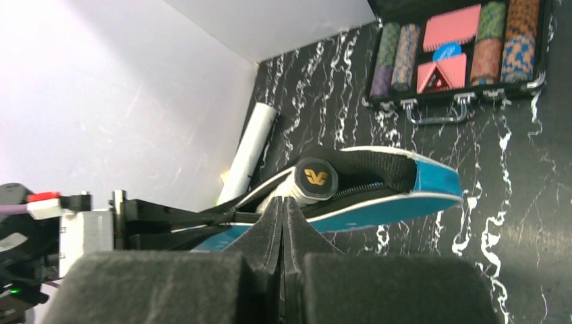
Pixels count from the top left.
- distance from camera to pixel column 264, row 65: 40 inches
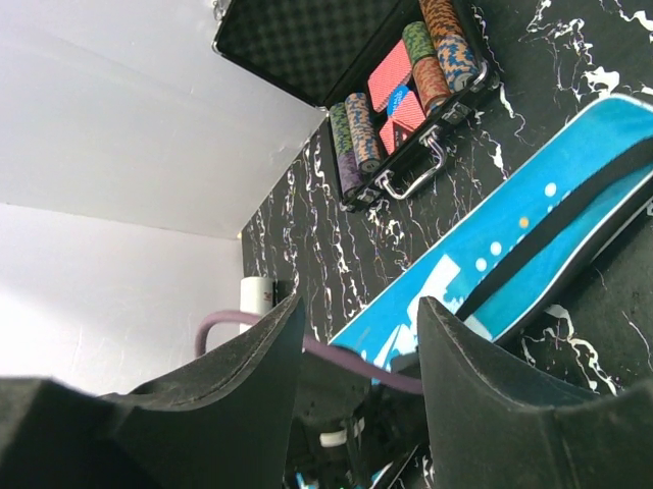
- distance from camera to pixel column 143, row 35: 28 inches
